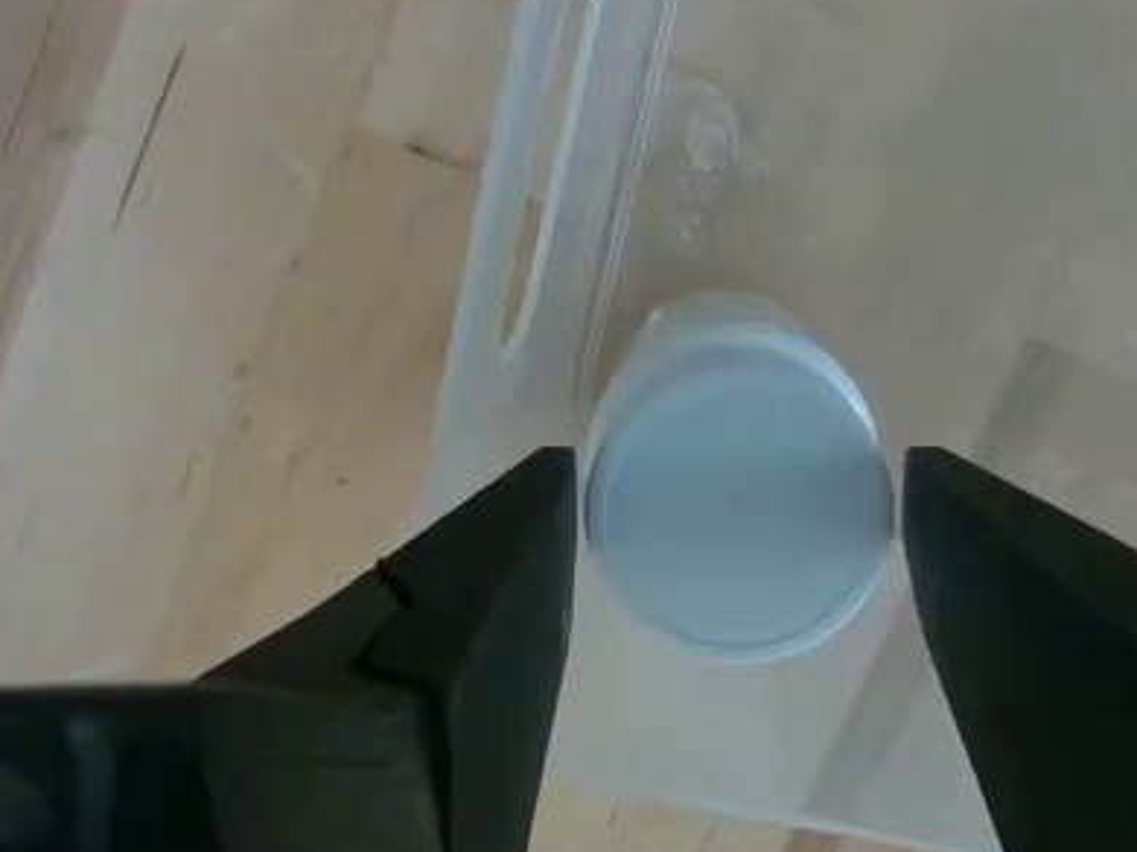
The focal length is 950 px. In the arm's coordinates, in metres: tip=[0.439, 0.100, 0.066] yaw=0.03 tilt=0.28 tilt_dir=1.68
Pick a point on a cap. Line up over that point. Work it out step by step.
Cap: pixel (736, 512)
Going straight down, the gripper lands at: (759, 503)
Error right in the image: about -0.003 m
Error up in the image: about 0.004 m
Image right, in the arm's axes = (cos(yaw), sin(yaw)) = (cos(0.03), sin(0.03)) = (1.000, 0.030)
Image up, in the arm's axes = (-sin(yaw), cos(yaw)) = (-0.030, 1.000)
Move = error right * image right + error up * image up = -0.003 * (1.000, 0.030) + 0.004 * (-0.030, 1.000) = (-0.003, 0.004) m
New position = tip + move = (0.439, 0.100) + (-0.003, 0.004) = (0.436, 0.104) m
Distance to move = sqrt((-0.003)^2 + 0.004^2) = 0.005 m
Already lined up (within 0.02 m)? 0.005 < 0.02, so yes
